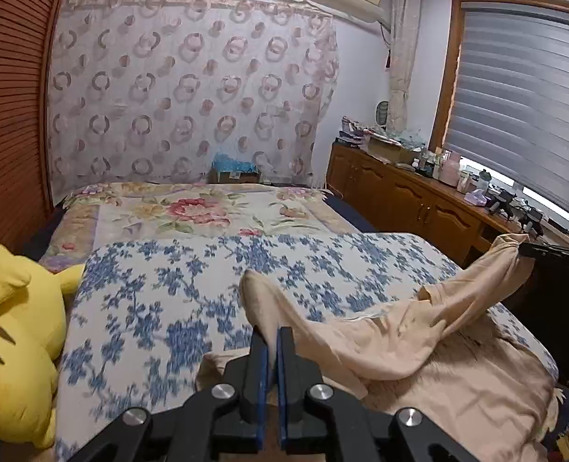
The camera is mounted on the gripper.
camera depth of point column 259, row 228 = 117.5 cm
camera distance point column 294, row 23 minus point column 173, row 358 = 161.4 cm
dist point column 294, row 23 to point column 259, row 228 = 179.7 cm
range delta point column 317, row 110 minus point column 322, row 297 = 187.6 cm
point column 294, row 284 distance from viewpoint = 38.3 cm
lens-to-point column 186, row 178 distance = 211.0 cm
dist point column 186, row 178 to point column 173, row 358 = 205.2 cm
